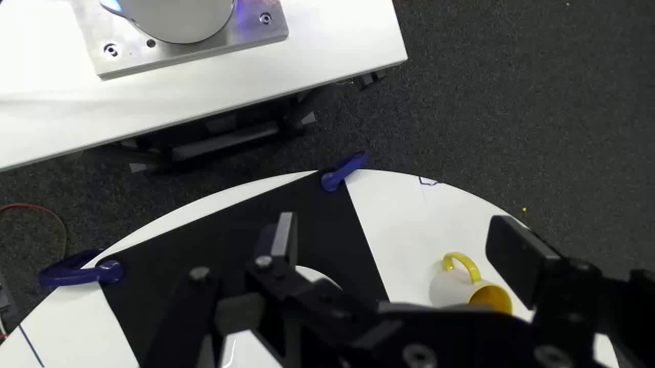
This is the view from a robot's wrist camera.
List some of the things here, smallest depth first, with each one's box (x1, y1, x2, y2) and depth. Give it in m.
blue clamp: [39, 249, 123, 287]; 0.453 m
blue clamp: [321, 151, 368, 192]; 0.532 m
white and yellow mug: [429, 252, 512, 314]; 0.542 m
black mat: [103, 173, 388, 362]; 0.546 m

